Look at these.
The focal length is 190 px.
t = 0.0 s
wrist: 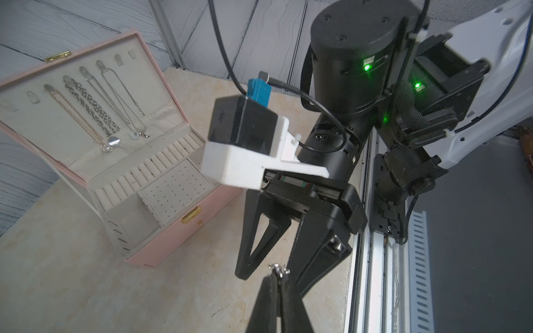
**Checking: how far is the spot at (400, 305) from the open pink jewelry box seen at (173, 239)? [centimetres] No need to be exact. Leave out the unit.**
43

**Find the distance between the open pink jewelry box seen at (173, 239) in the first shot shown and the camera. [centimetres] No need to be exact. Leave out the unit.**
35

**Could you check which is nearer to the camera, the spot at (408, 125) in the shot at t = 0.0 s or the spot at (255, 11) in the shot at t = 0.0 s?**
spot at (408, 125) in the shot at t = 0.0 s

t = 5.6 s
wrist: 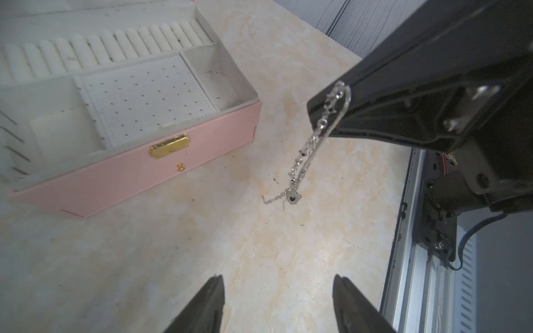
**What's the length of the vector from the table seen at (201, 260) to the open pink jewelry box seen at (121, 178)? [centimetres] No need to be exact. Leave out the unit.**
12

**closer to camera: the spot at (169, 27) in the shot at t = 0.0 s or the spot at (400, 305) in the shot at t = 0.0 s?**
spot at (400, 305) in the shot at t = 0.0 s

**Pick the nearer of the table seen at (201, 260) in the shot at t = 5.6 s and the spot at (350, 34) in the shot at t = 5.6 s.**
table seen at (201, 260) in the shot at t = 5.6 s

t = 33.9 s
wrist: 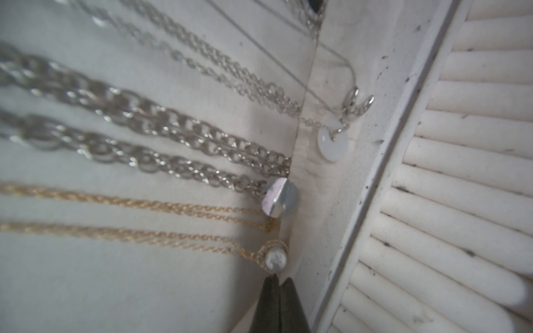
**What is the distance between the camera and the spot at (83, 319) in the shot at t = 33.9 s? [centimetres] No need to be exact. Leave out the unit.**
7

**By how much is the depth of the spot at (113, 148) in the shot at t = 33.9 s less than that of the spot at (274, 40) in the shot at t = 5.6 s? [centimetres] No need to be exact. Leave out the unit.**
34

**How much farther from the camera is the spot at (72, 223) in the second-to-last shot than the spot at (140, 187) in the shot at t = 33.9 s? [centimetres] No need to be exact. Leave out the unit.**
13

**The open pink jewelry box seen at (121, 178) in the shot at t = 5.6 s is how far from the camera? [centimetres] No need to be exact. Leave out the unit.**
18

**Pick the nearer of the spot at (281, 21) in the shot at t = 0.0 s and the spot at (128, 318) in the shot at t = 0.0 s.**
spot at (128, 318) in the shot at t = 0.0 s

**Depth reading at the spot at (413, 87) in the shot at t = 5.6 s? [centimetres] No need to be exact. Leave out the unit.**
7

